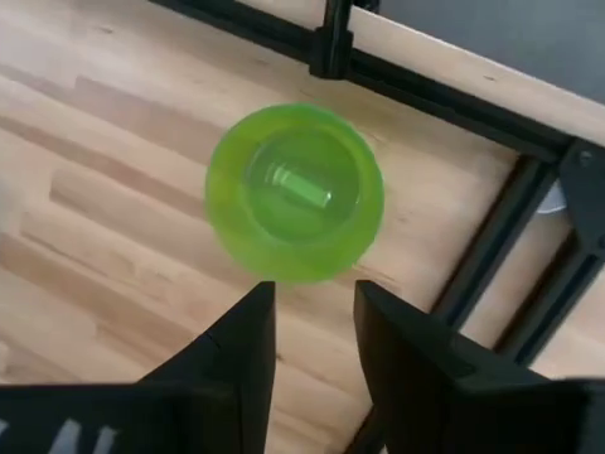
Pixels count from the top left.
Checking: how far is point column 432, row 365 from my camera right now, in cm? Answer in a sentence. The z-distance from the camera to point column 432, row 365 is 6.4 centimeters.
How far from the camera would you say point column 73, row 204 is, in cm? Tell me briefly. Point column 73, row 204 is at a depth of 35.5 centimeters.
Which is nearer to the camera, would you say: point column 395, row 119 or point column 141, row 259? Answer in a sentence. Weighing point column 395, row 119 against point column 141, row 259 for camera distance, the nearer is point column 395, row 119.
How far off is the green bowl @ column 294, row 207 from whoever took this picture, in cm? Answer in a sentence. The green bowl @ column 294, row 207 has a depth from the camera of 31.9 centimeters.
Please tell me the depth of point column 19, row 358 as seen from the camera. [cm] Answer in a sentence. Looking through the camera, point column 19, row 358 is about 41.4 centimeters away.
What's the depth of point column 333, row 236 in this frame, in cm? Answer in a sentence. In camera coordinates, point column 333, row 236 has a depth of 31.9 centimeters.
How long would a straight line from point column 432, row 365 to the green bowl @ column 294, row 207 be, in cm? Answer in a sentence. From point column 432, row 365 to the green bowl @ column 294, row 207 it is 26.0 centimeters.
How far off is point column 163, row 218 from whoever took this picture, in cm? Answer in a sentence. The estimated depth of point column 163, row 218 from the camera is 34.9 centimeters.
